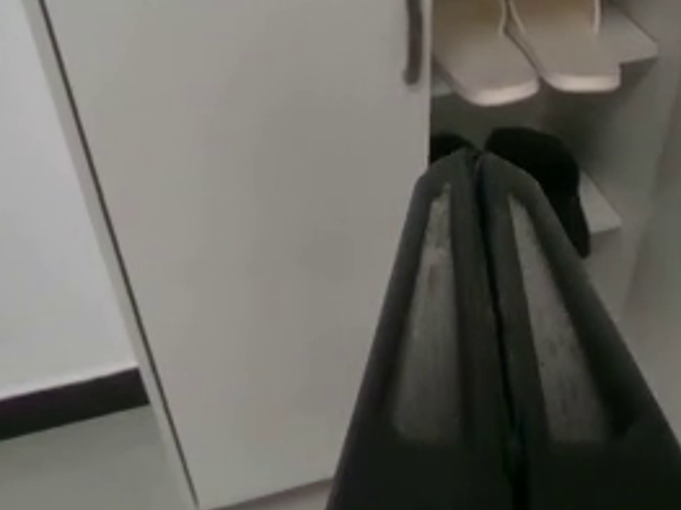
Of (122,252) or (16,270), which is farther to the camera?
(16,270)

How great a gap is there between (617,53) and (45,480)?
2.646ft

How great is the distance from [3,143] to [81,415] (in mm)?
404

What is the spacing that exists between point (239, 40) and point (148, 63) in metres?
0.055

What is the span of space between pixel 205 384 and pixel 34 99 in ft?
1.027

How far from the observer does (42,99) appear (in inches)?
31.56

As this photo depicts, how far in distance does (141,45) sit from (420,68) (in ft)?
0.592

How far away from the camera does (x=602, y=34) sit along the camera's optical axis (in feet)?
2.356

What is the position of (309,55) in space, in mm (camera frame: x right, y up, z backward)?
(-19, 126, -535)

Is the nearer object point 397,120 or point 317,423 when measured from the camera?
point 397,120

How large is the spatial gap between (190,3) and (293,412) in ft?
1.340

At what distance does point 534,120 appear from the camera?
94.1 cm

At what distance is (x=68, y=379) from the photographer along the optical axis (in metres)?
1.058

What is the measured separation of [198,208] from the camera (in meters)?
0.589

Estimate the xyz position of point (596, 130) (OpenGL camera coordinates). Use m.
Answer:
(0.257, 0.125, -0.834)

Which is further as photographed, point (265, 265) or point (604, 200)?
point (604, 200)

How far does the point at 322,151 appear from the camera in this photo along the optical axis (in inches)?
23.20

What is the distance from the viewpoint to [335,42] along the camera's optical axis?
1.754ft

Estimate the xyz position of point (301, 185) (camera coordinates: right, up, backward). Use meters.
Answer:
(-0.027, 0.050, -0.603)

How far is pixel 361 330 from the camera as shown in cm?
72.8

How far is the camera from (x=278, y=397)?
0.757 m
